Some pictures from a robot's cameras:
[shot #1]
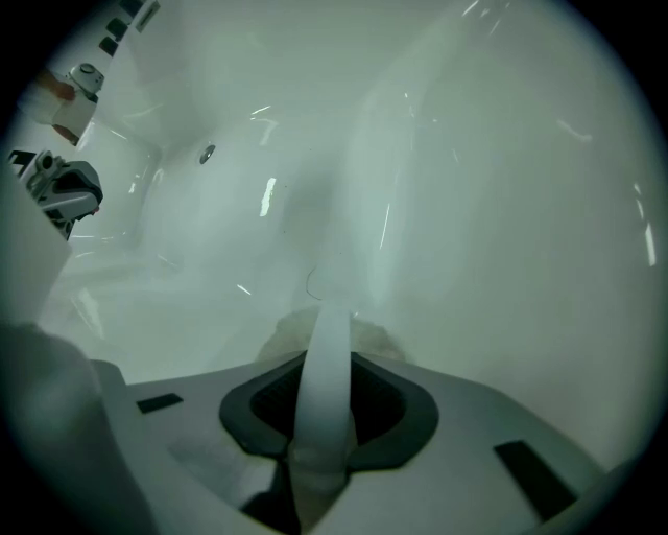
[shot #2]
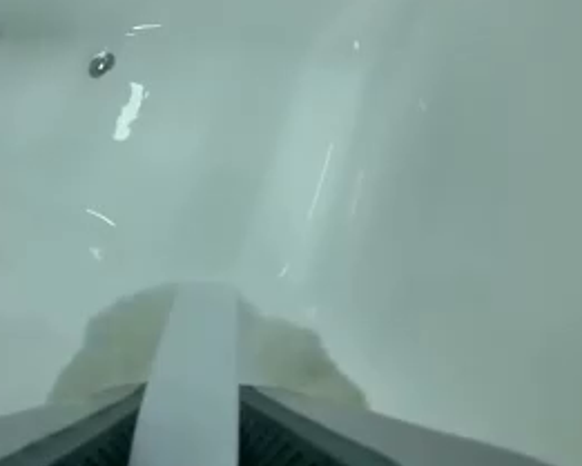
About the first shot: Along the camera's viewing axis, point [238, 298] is 26 centimeters out.
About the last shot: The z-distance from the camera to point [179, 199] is 54 centimeters.
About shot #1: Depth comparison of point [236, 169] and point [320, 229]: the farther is point [236, 169].
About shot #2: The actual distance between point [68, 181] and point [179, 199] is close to 24 centimeters.
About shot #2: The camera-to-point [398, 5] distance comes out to 44 centimeters.
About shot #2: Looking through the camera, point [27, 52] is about 63 centimeters away.
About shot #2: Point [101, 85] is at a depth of 60 centimeters.
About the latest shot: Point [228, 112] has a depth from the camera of 57 centimeters.
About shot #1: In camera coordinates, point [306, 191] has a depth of 26 centimeters.
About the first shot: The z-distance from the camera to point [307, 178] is 26 centimeters.
